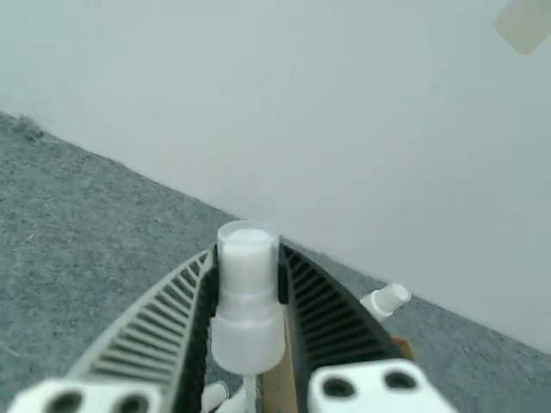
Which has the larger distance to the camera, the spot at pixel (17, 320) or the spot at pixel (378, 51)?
The spot at pixel (378, 51)
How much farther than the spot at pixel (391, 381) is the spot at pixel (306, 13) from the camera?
About 12 in
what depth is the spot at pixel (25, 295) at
About 12 in
